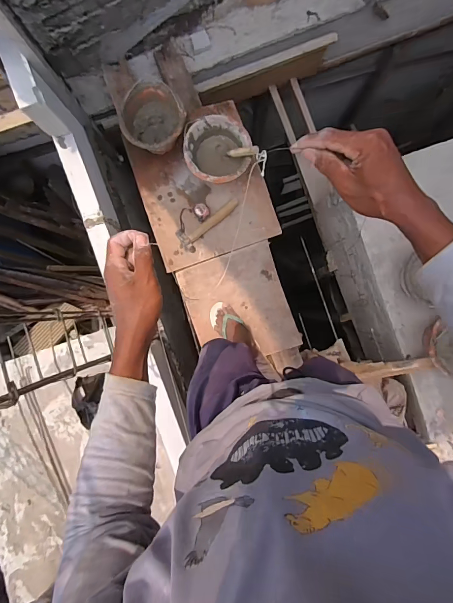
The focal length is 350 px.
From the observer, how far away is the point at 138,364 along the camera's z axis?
1.423ft

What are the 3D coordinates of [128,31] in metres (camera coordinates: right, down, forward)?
(-0.403, -1.109, 1.426)

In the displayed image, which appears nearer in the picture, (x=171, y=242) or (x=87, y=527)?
(x=87, y=527)

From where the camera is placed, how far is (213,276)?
1450 mm

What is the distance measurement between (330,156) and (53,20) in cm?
145.4

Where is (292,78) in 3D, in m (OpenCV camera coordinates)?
(0.353, -1.189, 1.852)

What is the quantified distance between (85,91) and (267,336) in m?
1.42

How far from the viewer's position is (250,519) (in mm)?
246

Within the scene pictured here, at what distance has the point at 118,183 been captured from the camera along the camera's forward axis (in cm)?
182.8

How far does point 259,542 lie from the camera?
0.23 metres

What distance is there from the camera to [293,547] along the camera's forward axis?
217 millimetres

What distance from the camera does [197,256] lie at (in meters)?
1.46

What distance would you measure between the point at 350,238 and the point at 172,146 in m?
0.86

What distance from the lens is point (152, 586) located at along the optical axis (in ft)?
0.78

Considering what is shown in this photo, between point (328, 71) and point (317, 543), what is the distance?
249.6 cm

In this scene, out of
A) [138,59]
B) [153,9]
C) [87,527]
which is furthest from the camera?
[138,59]

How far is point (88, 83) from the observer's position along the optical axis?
5.361 feet

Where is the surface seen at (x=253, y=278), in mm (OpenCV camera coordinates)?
(111, -96, 1434)

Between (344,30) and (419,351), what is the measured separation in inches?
70.08

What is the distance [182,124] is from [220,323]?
31.45 inches

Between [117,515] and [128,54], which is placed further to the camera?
[128,54]

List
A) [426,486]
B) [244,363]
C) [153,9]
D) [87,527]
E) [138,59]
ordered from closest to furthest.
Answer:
[426,486] → [87,527] → [244,363] → [153,9] → [138,59]

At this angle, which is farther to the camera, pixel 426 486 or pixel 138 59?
pixel 138 59
